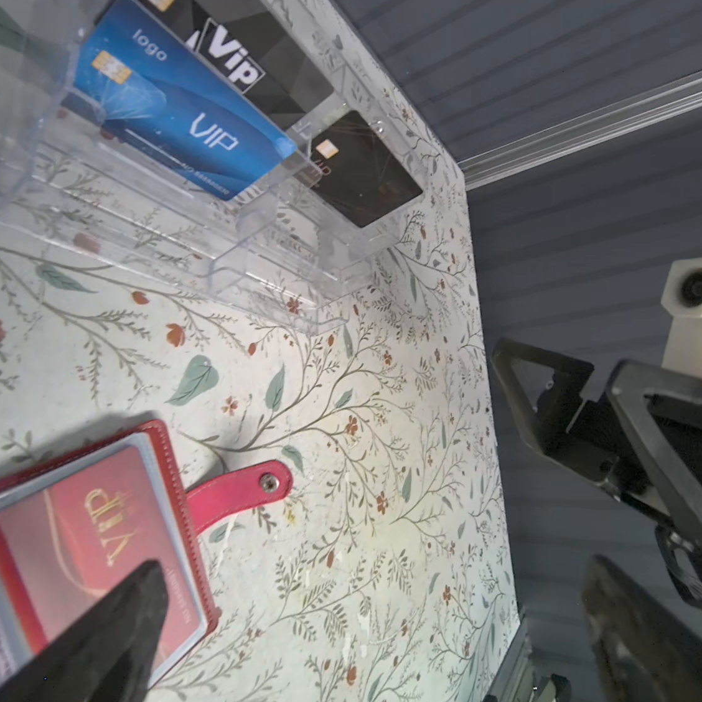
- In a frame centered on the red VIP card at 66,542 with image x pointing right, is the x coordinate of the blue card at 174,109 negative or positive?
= positive
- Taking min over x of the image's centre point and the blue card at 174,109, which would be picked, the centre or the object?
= the object
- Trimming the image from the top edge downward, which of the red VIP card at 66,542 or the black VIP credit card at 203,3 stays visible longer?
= the red VIP card
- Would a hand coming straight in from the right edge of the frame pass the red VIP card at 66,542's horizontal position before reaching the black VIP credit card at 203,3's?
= no
